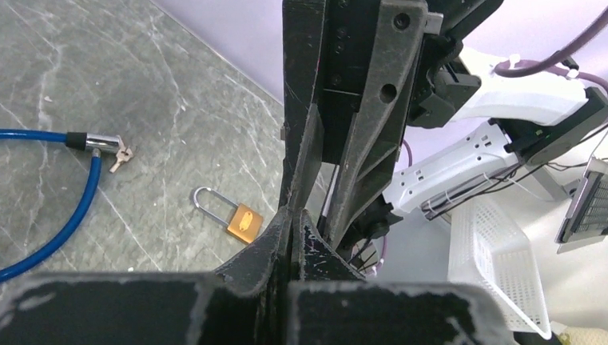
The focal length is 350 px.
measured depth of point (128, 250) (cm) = 43
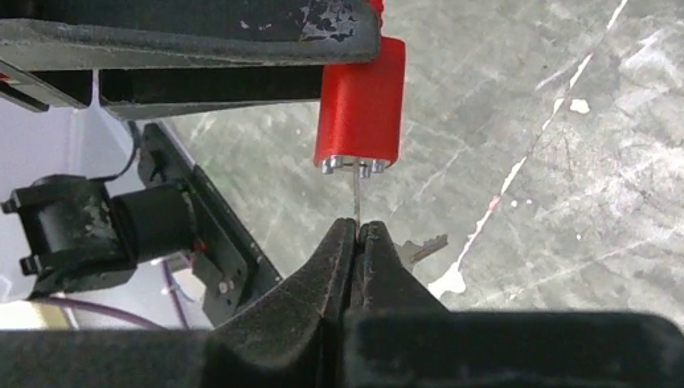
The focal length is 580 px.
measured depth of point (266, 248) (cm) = 47
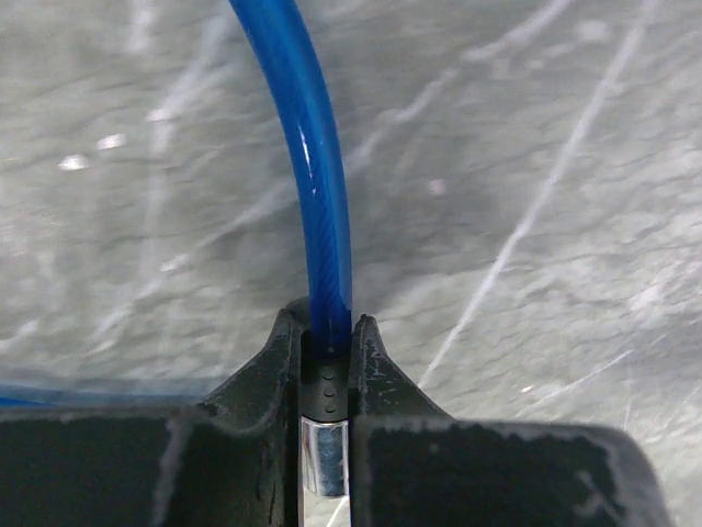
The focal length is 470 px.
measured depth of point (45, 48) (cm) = 10
